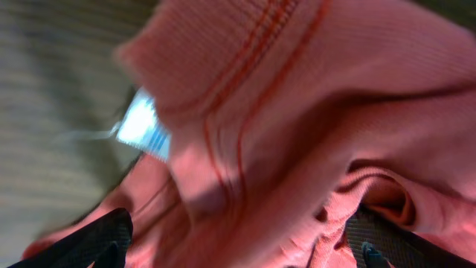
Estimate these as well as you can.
Fingertips to the small white sewn-in label: how far?
A) 4.9cm B) 2.6cm C) 9.1cm D) 17.1cm
A

